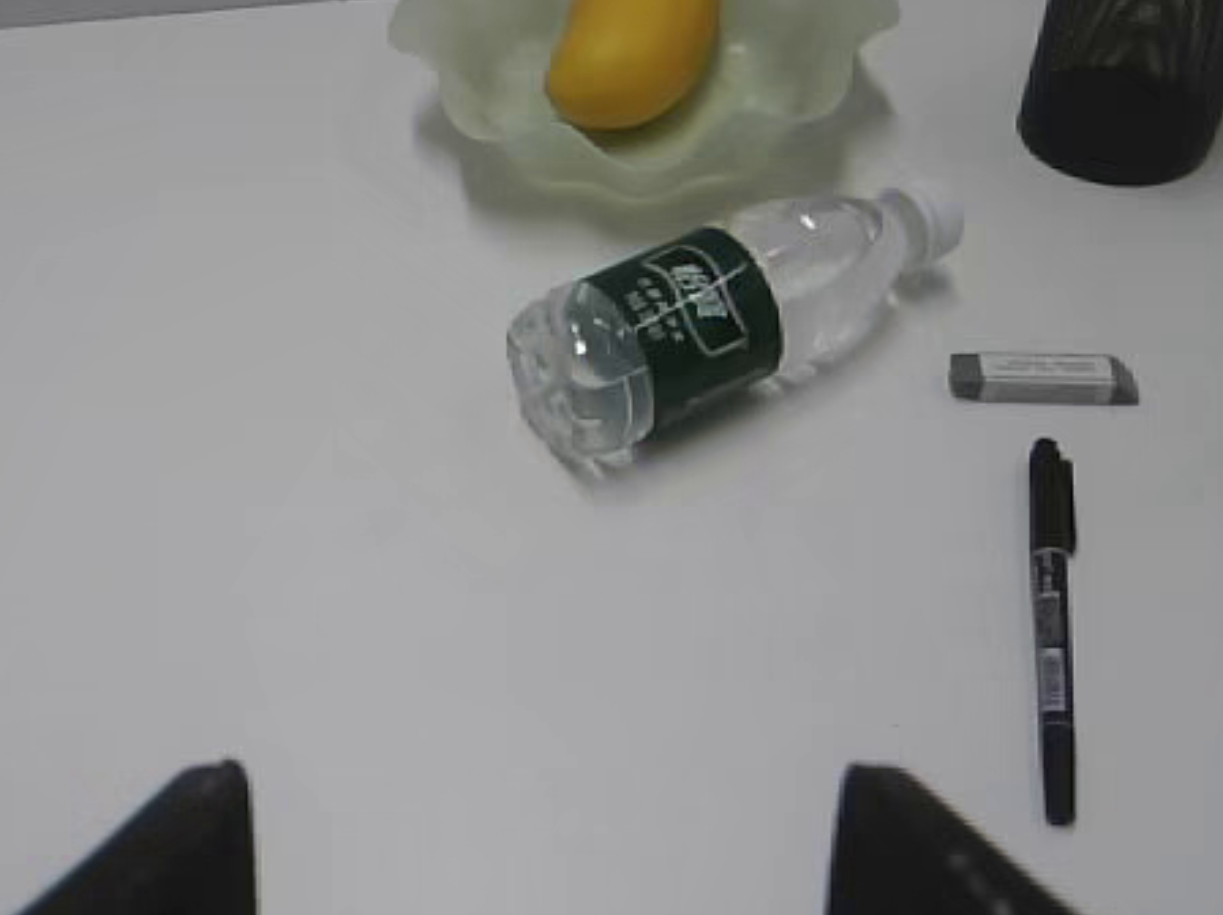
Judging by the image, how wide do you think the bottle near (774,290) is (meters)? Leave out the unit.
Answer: 0.053
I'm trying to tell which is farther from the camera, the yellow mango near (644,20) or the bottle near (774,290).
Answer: yellow mango
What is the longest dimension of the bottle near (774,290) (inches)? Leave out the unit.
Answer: 7.2
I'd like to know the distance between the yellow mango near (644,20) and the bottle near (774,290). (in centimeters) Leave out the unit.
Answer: 17.5
